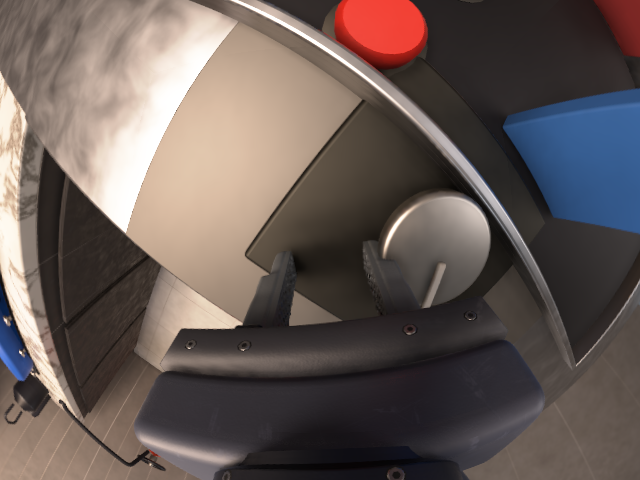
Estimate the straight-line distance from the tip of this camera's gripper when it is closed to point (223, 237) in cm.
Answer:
7.6

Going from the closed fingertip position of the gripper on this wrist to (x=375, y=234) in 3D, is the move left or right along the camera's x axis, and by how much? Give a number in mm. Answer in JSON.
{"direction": "right", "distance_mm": 30}

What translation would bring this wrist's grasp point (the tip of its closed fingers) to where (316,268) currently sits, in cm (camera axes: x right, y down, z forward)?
(-0.8, 0.7, 0.4)

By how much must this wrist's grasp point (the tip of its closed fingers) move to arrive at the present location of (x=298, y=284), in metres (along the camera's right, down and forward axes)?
(-0.021, 0.019, 0.009)

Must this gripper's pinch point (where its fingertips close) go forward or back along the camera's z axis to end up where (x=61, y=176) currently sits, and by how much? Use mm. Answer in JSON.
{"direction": "forward", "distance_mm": 88}

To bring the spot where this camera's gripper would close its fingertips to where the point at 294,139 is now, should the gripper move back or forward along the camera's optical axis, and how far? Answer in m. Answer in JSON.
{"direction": "back", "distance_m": 0.022}

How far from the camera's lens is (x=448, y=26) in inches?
4.03

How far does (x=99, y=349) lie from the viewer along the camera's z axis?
72.4 centimetres

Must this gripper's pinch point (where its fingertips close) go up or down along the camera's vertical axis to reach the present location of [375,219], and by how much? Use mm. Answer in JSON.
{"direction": "up", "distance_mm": 26}

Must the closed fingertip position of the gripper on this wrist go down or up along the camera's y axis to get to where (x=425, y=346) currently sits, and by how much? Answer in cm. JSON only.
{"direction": "down", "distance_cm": 1.6}

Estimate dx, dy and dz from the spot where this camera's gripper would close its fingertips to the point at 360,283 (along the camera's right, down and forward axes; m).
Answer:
(0.023, 0.018, 0.008)

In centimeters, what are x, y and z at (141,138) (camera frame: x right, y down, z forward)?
(-13.7, -7.8, 14.3)

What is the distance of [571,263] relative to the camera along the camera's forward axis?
0.165 metres

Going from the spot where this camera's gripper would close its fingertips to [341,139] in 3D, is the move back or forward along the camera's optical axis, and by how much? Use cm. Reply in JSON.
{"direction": "back", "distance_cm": 2.8}

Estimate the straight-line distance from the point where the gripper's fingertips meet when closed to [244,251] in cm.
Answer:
6.0

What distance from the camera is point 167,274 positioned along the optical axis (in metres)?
1.224

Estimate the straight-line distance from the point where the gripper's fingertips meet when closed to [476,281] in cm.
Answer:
12.3

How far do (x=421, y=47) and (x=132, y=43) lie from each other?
0.213m

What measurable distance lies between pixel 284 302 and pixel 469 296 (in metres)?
0.154

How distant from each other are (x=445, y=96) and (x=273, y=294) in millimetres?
153
